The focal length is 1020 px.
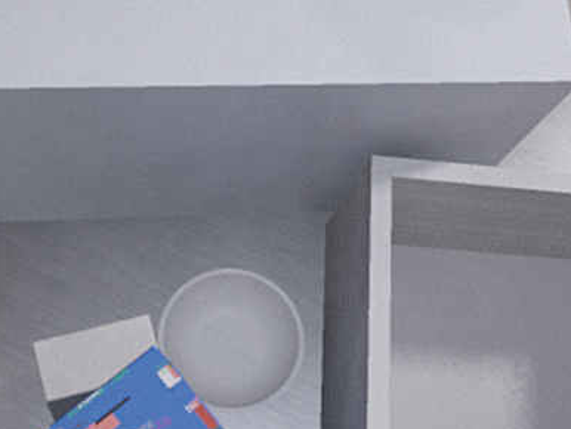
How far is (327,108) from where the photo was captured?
1.652 ft

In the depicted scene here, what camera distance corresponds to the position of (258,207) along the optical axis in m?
0.641

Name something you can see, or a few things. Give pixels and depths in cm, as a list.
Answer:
- box (88,360): 52.2 cm
- bowl (232,339): 61.9 cm

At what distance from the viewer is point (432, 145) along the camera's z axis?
22.23 inches

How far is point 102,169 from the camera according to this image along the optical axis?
0.554 meters

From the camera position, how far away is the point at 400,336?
639 millimetres

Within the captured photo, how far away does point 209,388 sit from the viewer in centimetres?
60.3

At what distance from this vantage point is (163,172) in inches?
22.29
